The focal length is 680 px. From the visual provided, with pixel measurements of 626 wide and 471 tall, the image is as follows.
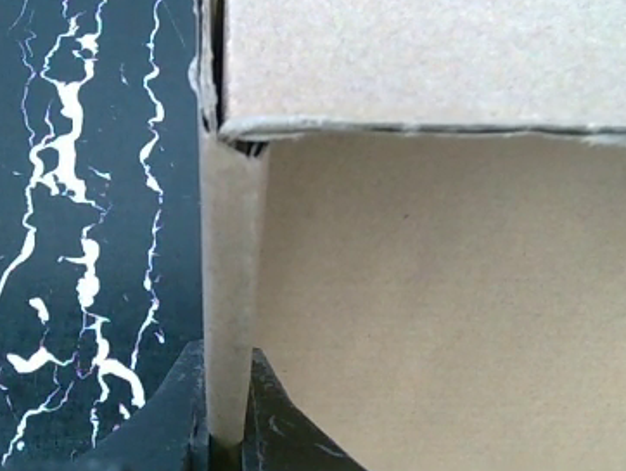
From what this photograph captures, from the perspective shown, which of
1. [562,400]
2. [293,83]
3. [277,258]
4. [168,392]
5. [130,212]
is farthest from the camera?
[130,212]

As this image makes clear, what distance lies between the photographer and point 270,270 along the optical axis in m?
0.165

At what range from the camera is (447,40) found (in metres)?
0.085

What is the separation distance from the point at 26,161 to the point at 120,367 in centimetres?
10.1

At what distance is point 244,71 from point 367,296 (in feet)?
0.337

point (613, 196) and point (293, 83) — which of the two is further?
point (613, 196)

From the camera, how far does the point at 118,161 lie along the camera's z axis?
279 mm

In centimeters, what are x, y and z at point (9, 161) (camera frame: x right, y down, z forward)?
(-12.8, -3.1, 27.5)

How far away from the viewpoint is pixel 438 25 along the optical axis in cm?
8.6

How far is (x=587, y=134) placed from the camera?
3.07 inches

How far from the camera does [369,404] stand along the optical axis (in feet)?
0.609

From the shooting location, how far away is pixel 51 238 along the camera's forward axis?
26.0 cm

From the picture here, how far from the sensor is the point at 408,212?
0.165 meters

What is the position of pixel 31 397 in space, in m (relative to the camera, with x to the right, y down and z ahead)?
(-0.101, 0.058, 0.230)

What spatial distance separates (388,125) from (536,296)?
117mm

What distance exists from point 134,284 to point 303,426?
0.171 m

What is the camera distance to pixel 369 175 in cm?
16.0

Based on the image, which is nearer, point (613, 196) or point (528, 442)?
point (613, 196)

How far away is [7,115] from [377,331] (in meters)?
0.201

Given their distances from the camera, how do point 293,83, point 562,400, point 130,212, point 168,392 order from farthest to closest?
1. point 130,212
2. point 562,400
3. point 168,392
4. point 293,83

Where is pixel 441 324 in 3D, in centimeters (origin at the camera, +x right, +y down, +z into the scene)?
(3.3, 2.3, 17.8)

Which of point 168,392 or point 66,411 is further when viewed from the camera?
point 66,411

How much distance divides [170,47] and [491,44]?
0.248 m
